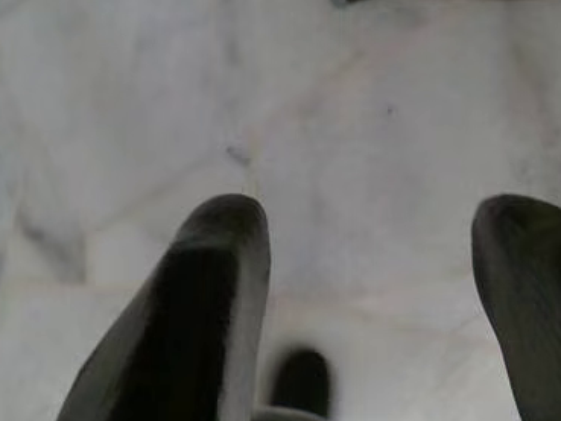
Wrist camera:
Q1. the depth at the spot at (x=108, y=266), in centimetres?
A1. I'd estimate 71.9 cm.

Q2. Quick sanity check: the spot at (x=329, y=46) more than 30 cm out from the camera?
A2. yes

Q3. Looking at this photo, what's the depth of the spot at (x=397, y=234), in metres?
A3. Maybe 0.683 m.

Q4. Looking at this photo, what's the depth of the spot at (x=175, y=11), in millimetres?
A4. Roughly 759 mm from the viewpoint.

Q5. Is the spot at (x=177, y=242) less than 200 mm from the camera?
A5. yes

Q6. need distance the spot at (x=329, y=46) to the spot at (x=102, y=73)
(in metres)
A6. approx 0.282 m

